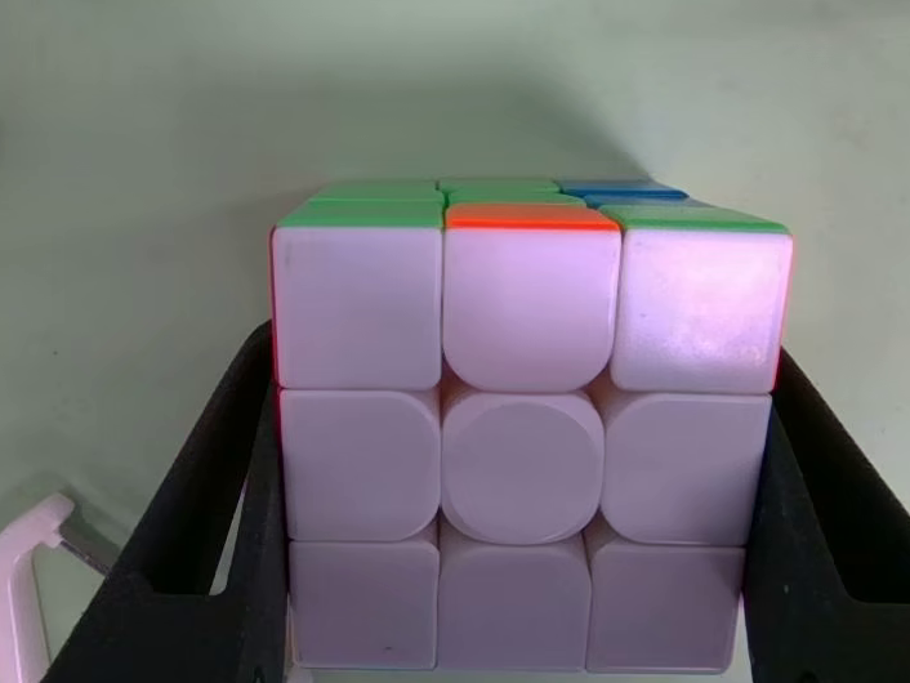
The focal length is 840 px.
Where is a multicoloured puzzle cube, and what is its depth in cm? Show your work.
Position in the image: (527, 321)
Endpoints: (281, 422), (765, 427)
Size in the image = √((765 − 281)² + (427 − 422)²) = 484 px
True size ≈ 5.9 cm
Depth = focal length × true size / size in the image = 840 × 5.9 / 484 = 10.2 cm
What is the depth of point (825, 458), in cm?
10.0
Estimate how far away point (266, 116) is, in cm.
13.8
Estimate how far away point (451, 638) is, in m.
0.11
